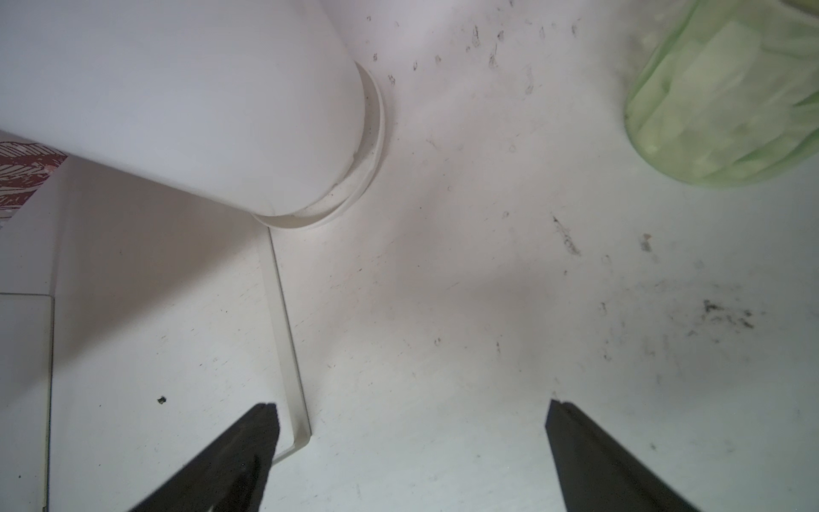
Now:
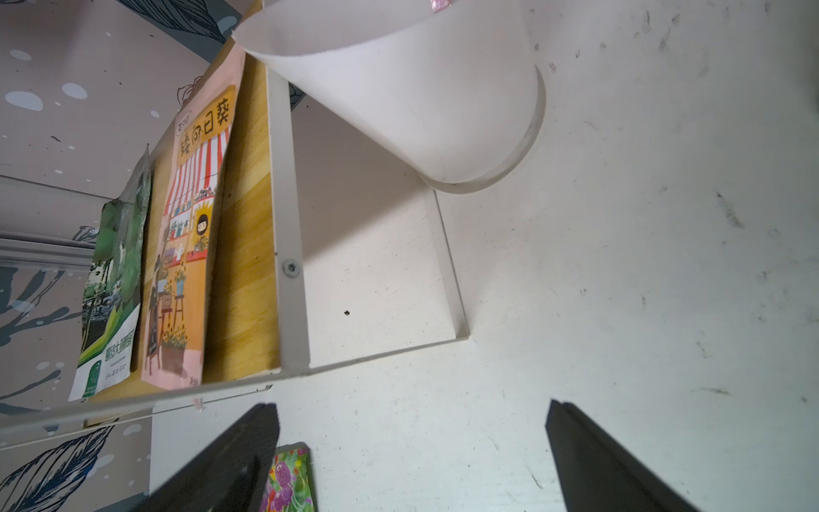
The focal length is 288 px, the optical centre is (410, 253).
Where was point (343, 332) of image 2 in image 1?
[156, 429]
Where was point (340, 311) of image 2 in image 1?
[153, 398]
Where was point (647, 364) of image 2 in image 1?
[508, 426]
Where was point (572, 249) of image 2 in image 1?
[423, 290]
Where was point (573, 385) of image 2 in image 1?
[435, 465]
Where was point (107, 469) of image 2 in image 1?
out of view
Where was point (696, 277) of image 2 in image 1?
[545, 313]
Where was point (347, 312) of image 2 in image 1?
[162, 399]
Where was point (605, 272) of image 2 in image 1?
[458, 315]
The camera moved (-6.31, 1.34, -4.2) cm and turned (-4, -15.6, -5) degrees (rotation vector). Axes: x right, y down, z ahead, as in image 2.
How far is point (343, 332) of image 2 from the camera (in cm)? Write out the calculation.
Match in image 1: (156, 429)
Lens distortion: small, but non-square pixels can throw off triangulation
Estimated depth ≈ 31.5 cm
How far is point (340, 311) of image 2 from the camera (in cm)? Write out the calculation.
Match in image 1: (153, 398)
Lens distortion: small, but non-square pixels can throw off triangulation
Estimated depth ≈ 32.2 cm
